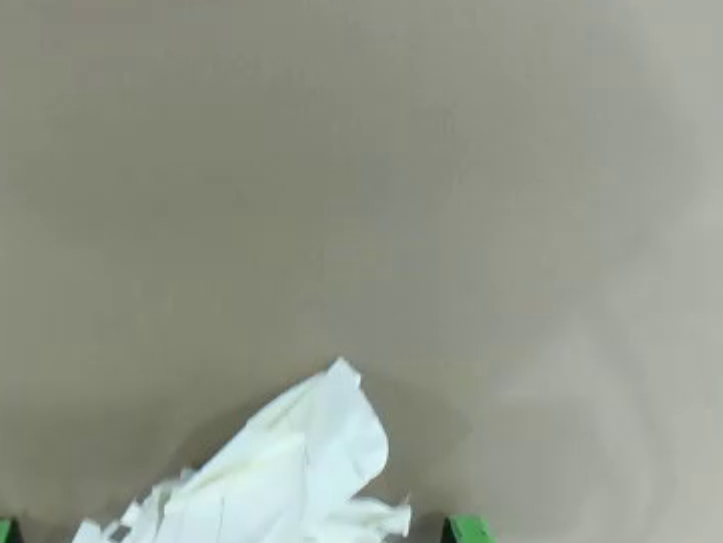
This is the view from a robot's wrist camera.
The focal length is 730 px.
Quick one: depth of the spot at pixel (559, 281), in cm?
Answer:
12.3
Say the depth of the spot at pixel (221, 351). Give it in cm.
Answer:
11.7
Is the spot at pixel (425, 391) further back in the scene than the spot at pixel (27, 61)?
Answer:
yes
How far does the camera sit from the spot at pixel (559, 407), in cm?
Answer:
13.5
